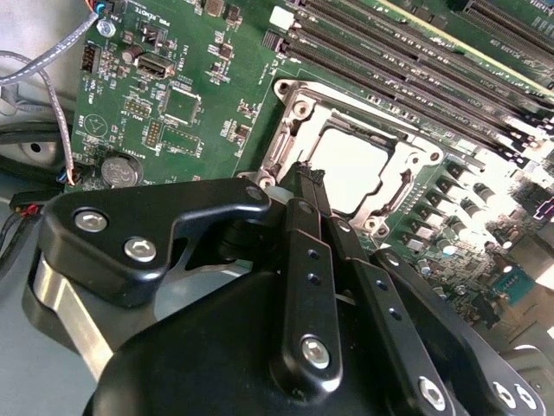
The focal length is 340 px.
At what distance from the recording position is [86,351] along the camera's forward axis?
6.7cm

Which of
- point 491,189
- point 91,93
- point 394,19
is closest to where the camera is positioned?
point 394,19

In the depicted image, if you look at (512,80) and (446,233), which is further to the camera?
(446,233)

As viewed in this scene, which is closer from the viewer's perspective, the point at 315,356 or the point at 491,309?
the point at 315,356

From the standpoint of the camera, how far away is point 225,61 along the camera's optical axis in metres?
0.168

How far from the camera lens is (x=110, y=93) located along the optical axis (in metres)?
0.176

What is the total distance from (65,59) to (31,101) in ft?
0.125

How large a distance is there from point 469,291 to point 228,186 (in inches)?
8.73

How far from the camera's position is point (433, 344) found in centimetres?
9.6

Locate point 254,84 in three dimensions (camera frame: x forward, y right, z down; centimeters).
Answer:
(17.4, -1.1, -6.2)

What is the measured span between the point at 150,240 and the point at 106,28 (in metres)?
0.134

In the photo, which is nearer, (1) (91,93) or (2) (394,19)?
(2) (394,19)

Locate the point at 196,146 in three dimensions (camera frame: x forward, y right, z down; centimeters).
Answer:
(19.1, -4.4, -3.3)

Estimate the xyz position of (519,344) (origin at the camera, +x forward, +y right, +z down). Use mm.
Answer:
(228, 164, 93)

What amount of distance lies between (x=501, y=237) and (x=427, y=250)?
0.045 metres

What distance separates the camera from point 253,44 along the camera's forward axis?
0.164 metres

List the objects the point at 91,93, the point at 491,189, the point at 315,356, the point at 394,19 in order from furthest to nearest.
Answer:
the point at 491,189
the point at 91,93
the point at 394,19
the point at 315,356

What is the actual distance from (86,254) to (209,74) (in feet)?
0.423

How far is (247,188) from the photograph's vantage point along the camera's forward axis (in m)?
0.115

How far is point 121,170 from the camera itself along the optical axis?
0.191m

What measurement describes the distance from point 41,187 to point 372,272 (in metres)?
0.211

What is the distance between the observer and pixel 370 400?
68 mm

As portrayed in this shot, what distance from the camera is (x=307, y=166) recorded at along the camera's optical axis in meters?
0.160
